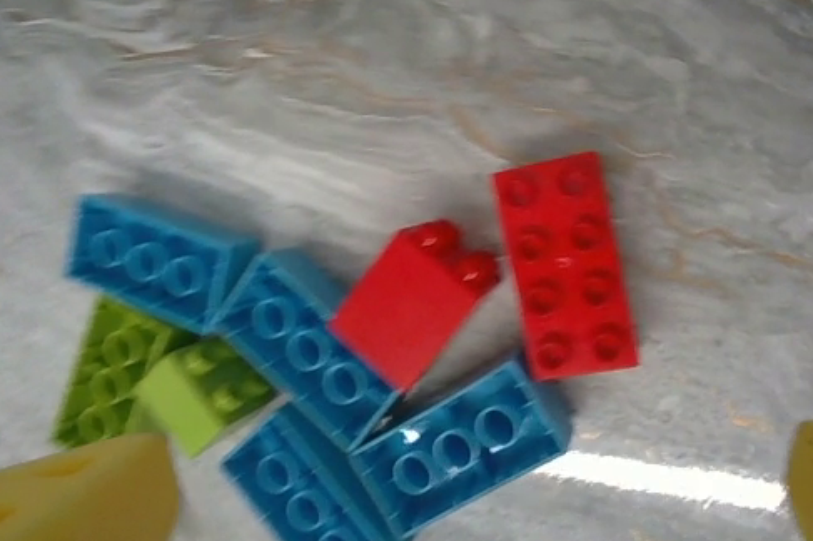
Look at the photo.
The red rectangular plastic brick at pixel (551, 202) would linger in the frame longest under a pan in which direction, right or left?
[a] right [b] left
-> a
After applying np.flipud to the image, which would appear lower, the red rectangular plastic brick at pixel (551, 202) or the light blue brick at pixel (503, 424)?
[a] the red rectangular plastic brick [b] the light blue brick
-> a
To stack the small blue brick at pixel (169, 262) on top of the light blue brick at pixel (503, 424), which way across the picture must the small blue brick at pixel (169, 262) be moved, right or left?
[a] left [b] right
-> b
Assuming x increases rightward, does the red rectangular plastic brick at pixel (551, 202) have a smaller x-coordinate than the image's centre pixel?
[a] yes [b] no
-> b
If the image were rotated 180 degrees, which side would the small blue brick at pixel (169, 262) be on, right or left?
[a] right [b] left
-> a
